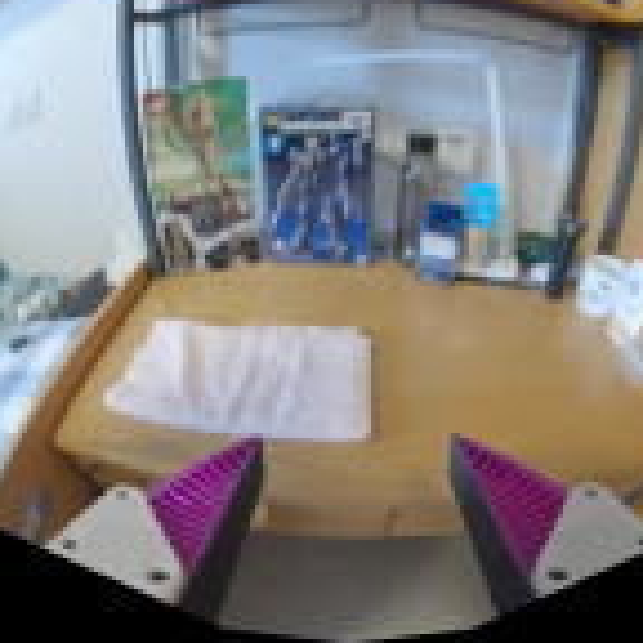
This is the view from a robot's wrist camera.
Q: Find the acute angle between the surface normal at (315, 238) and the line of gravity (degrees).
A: 87
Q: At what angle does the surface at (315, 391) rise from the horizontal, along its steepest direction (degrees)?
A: 0
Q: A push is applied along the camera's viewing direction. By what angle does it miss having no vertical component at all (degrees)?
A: 39
